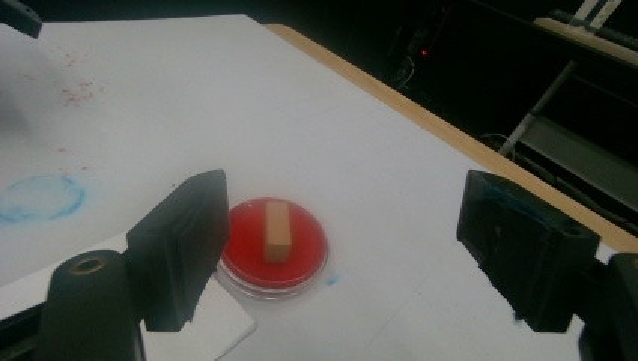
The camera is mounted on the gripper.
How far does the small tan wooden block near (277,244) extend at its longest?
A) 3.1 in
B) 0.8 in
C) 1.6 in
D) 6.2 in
C

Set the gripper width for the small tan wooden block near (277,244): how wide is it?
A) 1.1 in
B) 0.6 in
B

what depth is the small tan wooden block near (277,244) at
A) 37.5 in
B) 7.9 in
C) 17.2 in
B

